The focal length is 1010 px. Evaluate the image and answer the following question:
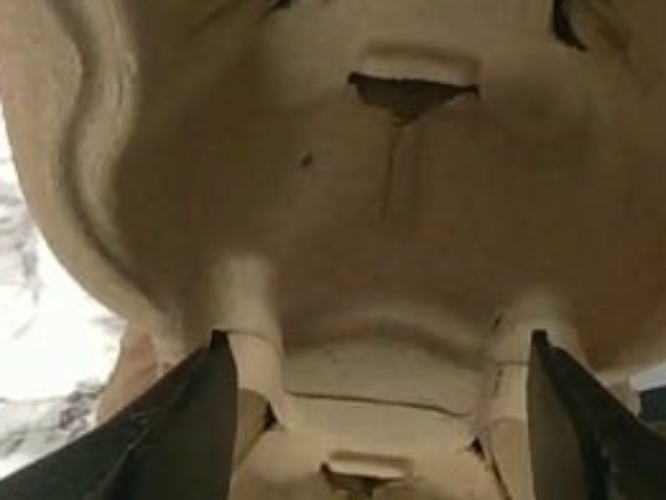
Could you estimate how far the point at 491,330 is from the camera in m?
0.147

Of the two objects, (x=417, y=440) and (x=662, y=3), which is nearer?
(x=662, y=3)

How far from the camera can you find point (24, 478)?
0.097 m

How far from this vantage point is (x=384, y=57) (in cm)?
15.9

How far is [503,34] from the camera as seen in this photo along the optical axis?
0.154m

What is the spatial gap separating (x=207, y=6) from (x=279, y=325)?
47 mm

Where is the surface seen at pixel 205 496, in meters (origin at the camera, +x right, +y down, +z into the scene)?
(-0.015, 0.030, 0.125)

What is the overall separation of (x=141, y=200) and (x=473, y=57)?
0.186ft

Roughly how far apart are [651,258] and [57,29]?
0.080m

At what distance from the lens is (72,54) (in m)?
0.120

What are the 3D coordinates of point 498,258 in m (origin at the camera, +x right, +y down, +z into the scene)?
(0.025, 0.001, 0.150)

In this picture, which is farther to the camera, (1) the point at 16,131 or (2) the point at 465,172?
(2) the point at 465,172

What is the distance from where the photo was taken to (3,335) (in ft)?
0.879

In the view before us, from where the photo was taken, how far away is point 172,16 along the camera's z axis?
132mm

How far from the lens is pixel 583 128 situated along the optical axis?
0.151m

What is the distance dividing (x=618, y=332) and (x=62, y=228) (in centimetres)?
7.7

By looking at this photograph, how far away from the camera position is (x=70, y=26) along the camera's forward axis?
0.386 feet

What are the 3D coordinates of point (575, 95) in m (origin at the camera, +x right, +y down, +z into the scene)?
(0.038, -0.024, 0.153)

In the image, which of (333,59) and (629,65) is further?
(333,59)

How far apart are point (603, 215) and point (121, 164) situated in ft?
0.223
